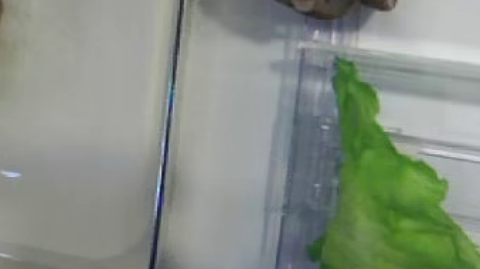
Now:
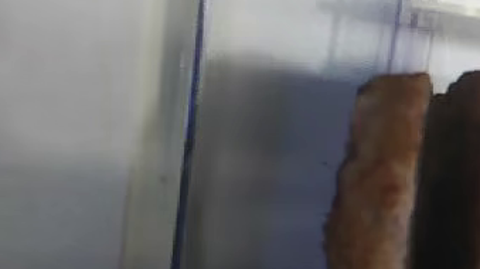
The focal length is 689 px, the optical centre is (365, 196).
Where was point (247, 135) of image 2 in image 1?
out of view
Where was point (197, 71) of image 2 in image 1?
out of view
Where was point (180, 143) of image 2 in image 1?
out of view
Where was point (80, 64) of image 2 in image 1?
out of view
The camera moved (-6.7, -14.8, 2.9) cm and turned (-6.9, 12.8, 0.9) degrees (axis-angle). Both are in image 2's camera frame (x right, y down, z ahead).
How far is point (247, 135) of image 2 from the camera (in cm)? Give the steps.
Match in image 1: out of view, so can't triangulate
Estimated depth ≈ 21.6 cm
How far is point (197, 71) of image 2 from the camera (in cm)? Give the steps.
Match in image 1: out of view, so can't triangulate
Estimated depth ≈ 21.0 cm
